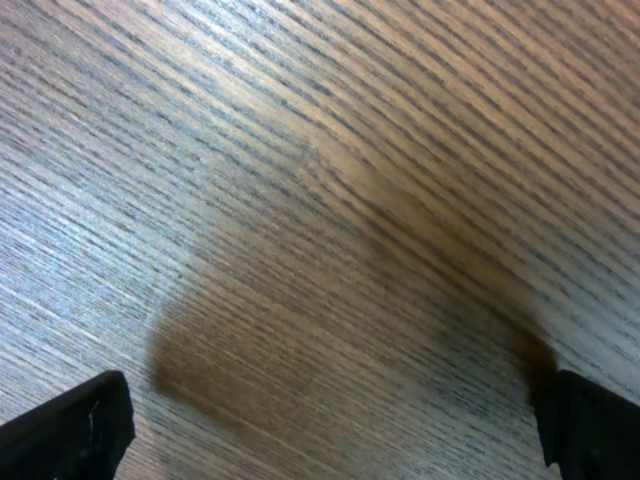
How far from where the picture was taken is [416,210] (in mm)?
90

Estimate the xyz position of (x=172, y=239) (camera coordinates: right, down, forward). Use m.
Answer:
(-0.032, 0.000, 0.097)

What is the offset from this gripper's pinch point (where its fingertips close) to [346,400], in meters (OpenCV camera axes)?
(0.002, 0.004, 0.007)

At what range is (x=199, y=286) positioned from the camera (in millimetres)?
99

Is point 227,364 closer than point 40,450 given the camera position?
No

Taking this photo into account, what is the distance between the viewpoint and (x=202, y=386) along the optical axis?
105 millimetres

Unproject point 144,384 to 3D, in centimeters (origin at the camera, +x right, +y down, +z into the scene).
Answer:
(-4.2, 3.5, 10.7)

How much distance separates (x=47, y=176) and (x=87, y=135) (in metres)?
0.013

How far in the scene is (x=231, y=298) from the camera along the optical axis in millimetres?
99

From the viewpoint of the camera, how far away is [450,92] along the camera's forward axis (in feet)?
0.275

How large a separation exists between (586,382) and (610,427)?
0.46 inches

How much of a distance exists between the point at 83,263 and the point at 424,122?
81mm

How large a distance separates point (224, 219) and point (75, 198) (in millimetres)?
33

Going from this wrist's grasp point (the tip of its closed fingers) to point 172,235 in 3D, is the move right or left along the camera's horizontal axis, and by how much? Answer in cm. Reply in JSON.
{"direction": "left", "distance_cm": 3.7}

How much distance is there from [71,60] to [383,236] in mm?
73

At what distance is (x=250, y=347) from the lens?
10.1cm

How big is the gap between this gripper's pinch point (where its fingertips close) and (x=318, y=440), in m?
0.019

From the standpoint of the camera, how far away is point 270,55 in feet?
0.282

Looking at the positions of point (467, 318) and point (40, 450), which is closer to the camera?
point (40, 450)

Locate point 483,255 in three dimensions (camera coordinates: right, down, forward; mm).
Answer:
(35, 3, 90)

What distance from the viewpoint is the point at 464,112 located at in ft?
0.277

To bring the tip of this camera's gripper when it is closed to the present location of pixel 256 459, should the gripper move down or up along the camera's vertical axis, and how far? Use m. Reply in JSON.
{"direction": "down", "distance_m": 0.021}

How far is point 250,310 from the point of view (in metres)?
0.099
